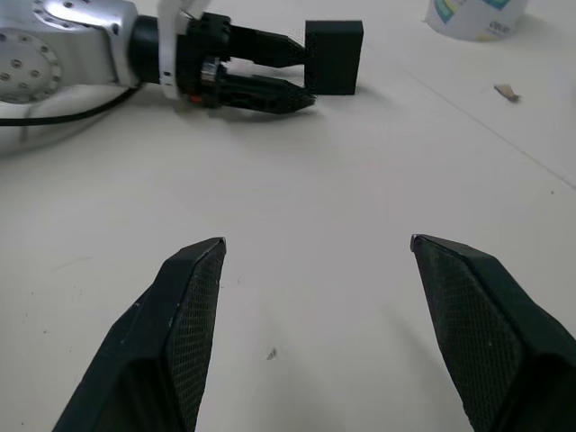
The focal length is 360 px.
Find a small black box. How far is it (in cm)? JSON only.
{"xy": [333, 40], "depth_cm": 26.7}
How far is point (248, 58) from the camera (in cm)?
29.9
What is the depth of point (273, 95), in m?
0.258
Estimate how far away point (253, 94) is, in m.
0.257
